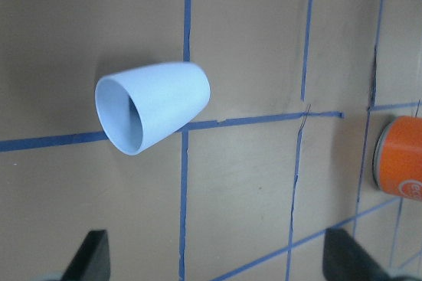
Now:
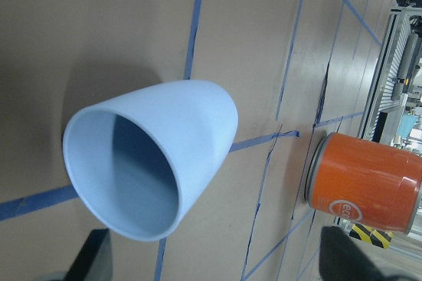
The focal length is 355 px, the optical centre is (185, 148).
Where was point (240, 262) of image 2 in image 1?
[284, 226]
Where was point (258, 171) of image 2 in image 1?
[288, 144]
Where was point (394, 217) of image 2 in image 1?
out of view
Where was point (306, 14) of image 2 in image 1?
[323, 5]
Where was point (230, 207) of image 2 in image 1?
[257, 172]
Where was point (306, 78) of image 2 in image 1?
[341, 61]
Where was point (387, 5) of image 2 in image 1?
out of view
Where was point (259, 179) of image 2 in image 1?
[292, 152]
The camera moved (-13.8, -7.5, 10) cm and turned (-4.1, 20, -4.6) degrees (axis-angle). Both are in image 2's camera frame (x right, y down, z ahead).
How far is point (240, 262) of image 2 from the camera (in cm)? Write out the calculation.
In image 1: (284, 226)
Lens distortion: small
Corrected for the turn = (284, 226) rotated by (4.1, -20, 4.6) degrees = (152, 200)
Parallax in x = 152 - 240 = -88 px
Pixels from centre = 152 - 185 = -33 px
Depth = (focal length * move right - pixels from centre * move ahead) / parallax = (355 * (-13.8) - (-33) * 10) / (-88) = (-4899 - (-330)) / (-88) = -4569 / (-88) = 51.9 cm
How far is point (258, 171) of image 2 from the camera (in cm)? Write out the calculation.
In image 1: (288, 144)
Lens distortion: small
Corrected for the turn = (288, 144) rotated by (4.1, -20, 4.6) degrees = (162, 122)
Parallax in x = 162 - 258 = -96 px
Pixels from centre = 162 - 185 = -23 px
Depth = (focal length * move right - pixels from centre * move ahead) / parallax = (355 * (-13.8) - (-23) * 10) / (-96) = (-4899 - (-230)) / (-96) = -4669 / (-96) = 48.6 cm
